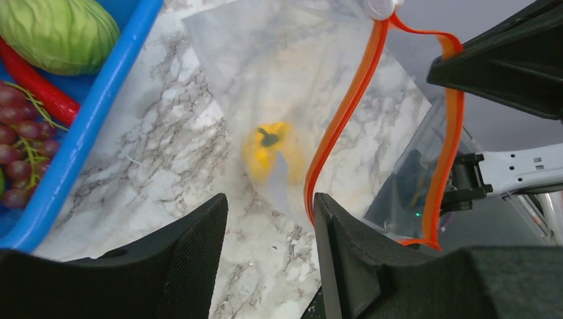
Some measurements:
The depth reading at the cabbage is 262 mm.
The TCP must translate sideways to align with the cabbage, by 197 mm left.
